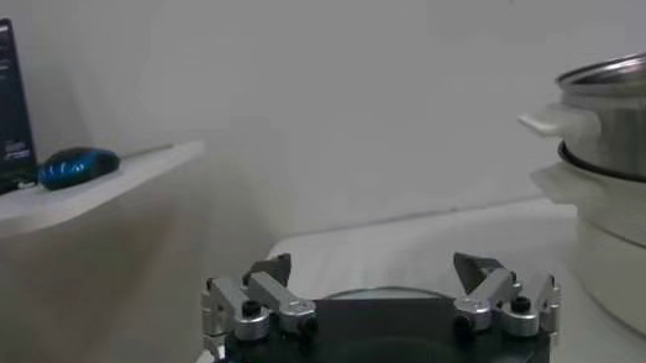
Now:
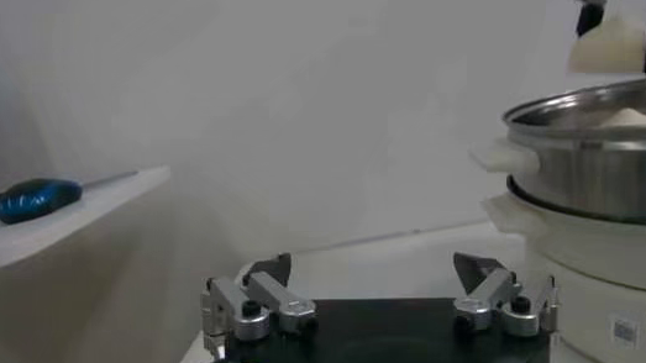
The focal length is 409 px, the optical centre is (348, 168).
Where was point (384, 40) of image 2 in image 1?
[423, 6]
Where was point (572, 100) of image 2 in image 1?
[635, 64]
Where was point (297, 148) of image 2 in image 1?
[331, 122]
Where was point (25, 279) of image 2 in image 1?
[70, 250]
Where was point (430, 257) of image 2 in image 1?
[469, 234]
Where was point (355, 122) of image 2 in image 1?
[391, 94]
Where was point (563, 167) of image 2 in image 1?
[630, 129]
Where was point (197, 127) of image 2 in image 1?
[230, 101]
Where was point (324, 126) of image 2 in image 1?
[359, 99]
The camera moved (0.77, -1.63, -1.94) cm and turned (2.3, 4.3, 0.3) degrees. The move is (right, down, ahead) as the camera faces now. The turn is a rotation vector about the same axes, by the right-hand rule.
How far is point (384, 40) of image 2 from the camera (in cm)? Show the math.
Match in image 1: (423, 6)
Lens distortion: small
With the camera's turn undone = (423, 6) rotated by (-2.3, -4.3, -0.3) degrees = (390, 26)
Shift in y = 26 - 40 = -14 px
Pixels from centre = 26 - 168 = -142 px
Depth = (focal length × move down - pixels from centre × move ahead) / shift = (409 × (-1.63) - (-142) × (-1.94)) / (-14) = (-666.67 - 275.48) / (-14) = -942.15 / (-14) = 67.3 cm
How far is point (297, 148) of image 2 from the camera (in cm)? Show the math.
Match in image 1: (331, 122)
Lens distortion: small
With the camera's turn undone = (331, 122) rotated by (-2.3, -4.3, -0.3) degrees = (300, 139)
Shift in y = 139 - 148 = -9 px, too small to triangulate
Depth by eye ≈ 72.0 cm
